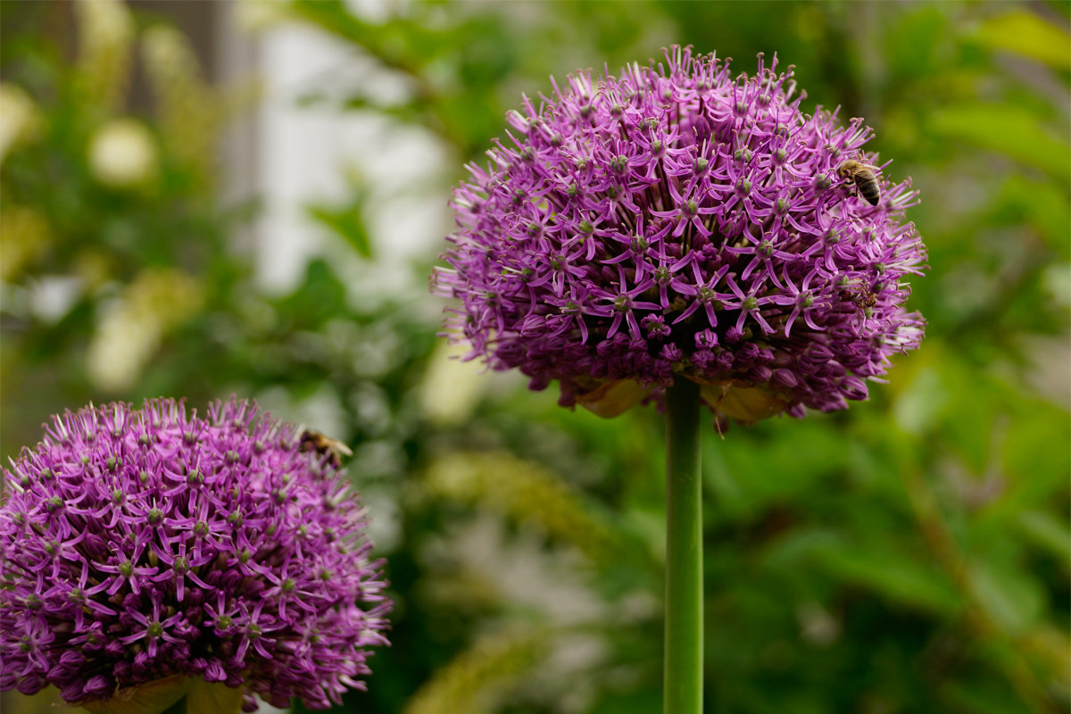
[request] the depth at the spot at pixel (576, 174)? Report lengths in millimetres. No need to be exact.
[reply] roughly 353 mm
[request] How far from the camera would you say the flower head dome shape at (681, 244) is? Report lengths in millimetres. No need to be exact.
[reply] roughly 350 mm
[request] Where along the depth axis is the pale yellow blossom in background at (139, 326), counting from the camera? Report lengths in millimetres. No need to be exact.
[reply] roughly 622 mm
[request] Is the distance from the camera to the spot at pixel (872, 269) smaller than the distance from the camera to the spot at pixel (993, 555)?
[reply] yes
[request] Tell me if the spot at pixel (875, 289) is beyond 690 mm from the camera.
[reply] no
